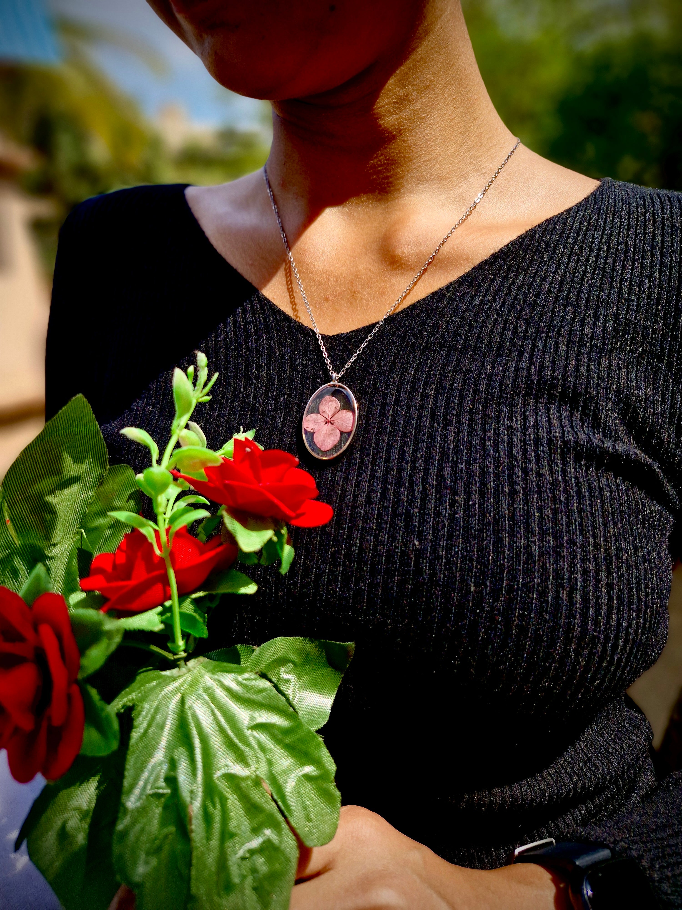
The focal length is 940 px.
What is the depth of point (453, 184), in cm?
58.0
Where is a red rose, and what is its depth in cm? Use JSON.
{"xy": [265, 487], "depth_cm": 36.5}
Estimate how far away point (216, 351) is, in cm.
56.8
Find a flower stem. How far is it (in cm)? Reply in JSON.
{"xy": [171, 584], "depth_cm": 36.3}
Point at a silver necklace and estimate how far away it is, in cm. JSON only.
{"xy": [337, 396], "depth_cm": 52.0}
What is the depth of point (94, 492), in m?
0.406
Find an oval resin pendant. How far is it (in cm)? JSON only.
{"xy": [329, 420], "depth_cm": 51.4}
